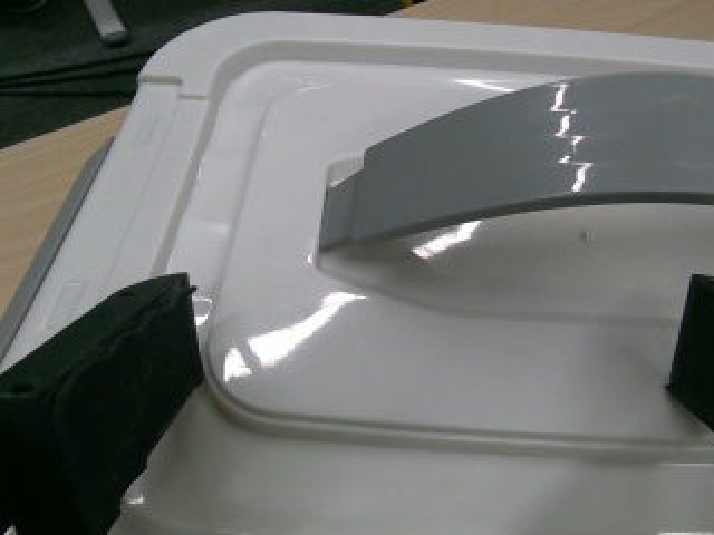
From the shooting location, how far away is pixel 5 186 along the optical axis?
30.3 centimetres

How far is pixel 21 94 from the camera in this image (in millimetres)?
1345

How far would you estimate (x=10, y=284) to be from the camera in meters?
0.264

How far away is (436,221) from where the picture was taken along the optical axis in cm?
9.7

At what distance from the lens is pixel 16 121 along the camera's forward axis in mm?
1285

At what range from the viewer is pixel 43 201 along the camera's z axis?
296mm

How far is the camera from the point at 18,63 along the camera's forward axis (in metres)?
1.425

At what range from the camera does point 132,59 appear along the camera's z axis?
4.704 ft

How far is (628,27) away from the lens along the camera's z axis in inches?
15.96
